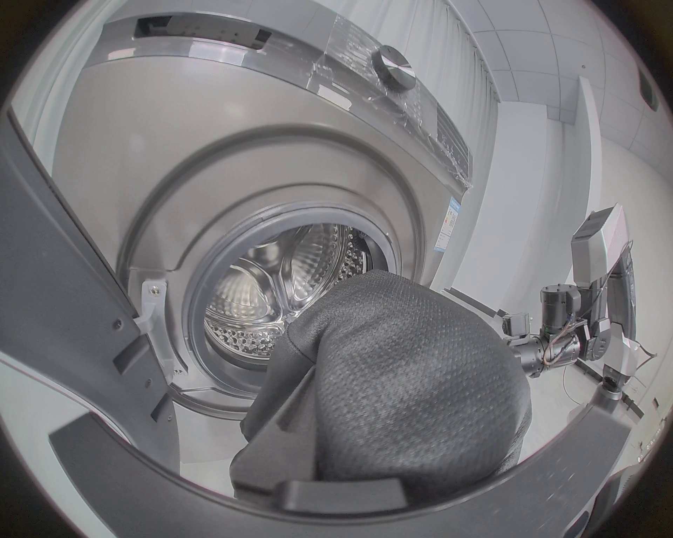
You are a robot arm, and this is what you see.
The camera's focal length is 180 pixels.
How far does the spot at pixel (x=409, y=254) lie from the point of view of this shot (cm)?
30.6

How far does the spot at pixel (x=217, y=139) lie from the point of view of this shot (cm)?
10.4

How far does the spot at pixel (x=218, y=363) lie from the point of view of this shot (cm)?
20.6

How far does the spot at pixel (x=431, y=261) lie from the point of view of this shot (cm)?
35.4

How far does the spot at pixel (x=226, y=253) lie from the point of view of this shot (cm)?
14.8

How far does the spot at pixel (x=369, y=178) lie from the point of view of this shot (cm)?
19.9

